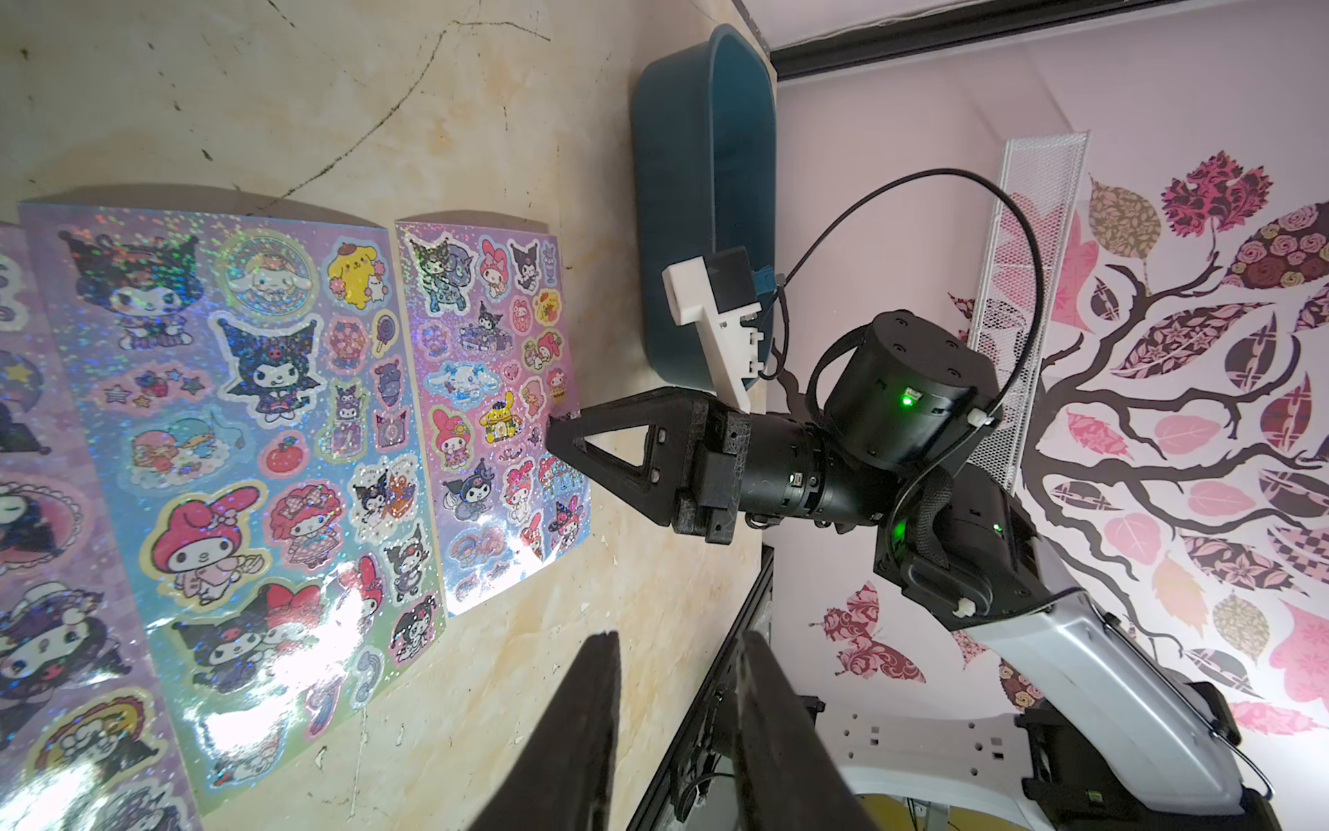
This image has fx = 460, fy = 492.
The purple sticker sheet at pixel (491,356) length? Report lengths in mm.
172
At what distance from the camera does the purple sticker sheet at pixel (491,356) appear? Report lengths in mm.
224
